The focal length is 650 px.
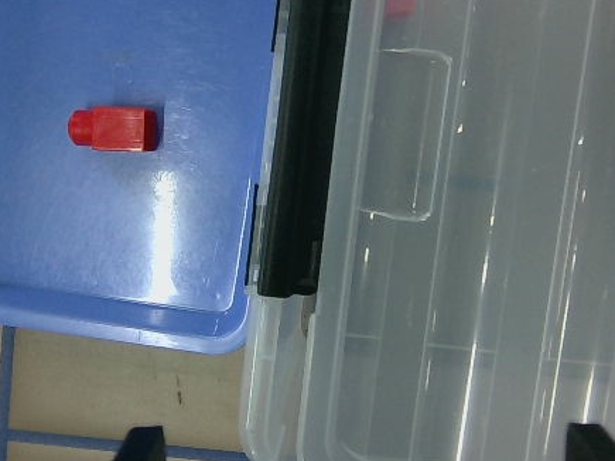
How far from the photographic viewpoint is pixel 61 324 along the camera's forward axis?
0.492 m

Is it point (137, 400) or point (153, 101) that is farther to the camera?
point (137, 400)

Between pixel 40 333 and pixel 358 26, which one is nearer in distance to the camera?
pixel 358 26

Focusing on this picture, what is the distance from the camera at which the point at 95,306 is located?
1.661 ft

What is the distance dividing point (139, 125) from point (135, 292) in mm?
131

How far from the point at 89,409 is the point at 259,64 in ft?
0.985

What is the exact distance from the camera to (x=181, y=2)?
0.479m

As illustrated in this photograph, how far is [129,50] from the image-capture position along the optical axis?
485 mm

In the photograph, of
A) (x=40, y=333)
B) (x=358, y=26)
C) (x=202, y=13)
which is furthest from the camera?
(x=40, y=333)

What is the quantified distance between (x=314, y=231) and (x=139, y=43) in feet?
0.801

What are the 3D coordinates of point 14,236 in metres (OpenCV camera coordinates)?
(-0.224, 0.005, 0.506)

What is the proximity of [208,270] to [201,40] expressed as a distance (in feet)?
0.574

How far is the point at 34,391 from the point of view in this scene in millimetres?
525

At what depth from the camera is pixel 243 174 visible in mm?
498

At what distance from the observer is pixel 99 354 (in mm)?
520

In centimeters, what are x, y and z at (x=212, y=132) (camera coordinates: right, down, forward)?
(-7.2, -7.4, 49.3)

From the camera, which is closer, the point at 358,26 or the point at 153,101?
the point at 358,26

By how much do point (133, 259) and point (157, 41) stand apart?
6.55 inches

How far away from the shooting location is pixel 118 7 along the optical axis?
0.480 m

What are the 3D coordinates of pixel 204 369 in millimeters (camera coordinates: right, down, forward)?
(-81, 109, 521)

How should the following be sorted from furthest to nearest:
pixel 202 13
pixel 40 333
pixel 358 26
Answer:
pixel 40 333
pixel 202 13
pixel 358 26

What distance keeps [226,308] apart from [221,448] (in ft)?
0.373

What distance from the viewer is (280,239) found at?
12.83 inches
